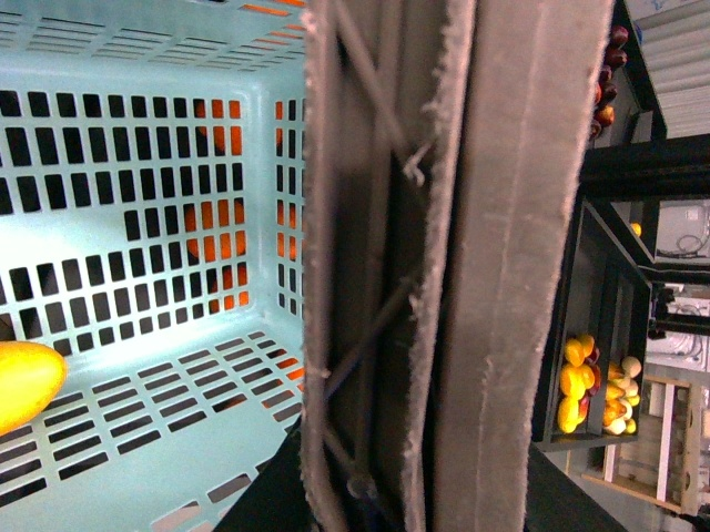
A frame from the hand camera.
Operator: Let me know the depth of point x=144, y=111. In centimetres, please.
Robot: Its depth is about 27.9 cm.
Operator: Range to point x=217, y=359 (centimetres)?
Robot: Somewhere near 33.2 cm.
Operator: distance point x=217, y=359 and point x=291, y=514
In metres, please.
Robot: Roughly 0.294 m in a straight line.
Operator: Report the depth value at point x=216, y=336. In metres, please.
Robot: 0.356 m from the camera.
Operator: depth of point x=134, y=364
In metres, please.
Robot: It's roughly 0.319 m from the lens.
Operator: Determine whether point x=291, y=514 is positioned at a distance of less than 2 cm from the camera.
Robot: No.
